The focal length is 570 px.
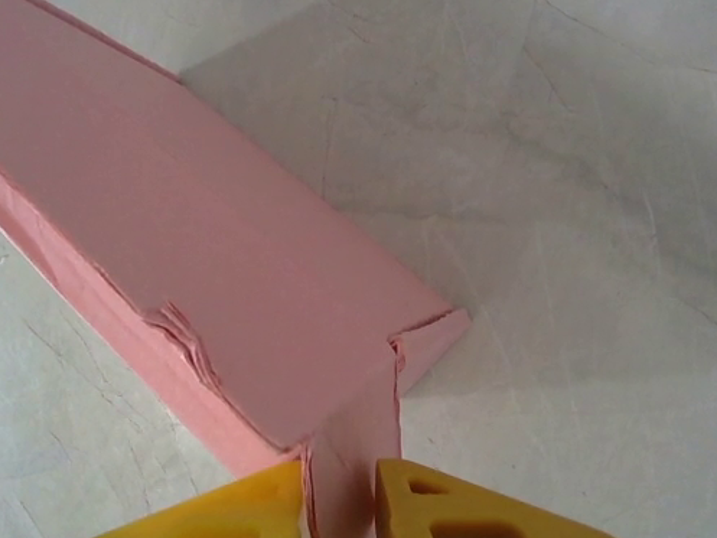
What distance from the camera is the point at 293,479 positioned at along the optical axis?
0.266 feet

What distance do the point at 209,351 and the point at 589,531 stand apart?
57mm

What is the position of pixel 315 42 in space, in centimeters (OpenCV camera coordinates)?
(-1.6, -8.5, 21.4)

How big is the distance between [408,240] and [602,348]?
73 mm

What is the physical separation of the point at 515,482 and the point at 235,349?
14.0 centimetres

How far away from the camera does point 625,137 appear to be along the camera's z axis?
0.604 feet

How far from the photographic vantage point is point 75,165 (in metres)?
0.11

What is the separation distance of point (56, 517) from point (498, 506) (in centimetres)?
24.8

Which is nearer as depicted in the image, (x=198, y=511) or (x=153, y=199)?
(x=198, y=511)

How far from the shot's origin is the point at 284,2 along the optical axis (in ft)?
0.71

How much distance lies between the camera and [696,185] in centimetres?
17.9

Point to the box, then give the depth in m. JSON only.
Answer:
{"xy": [168, 219], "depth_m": 0.106}

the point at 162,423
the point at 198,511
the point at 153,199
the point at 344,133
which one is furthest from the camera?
the point at 162,423

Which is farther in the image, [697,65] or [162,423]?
[162,423]

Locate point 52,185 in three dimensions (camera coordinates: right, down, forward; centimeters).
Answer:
(-5.5, -1.5, 9.9)

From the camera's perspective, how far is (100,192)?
0.10 m

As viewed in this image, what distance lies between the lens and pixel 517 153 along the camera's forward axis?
0.19 metres

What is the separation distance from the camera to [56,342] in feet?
0.81
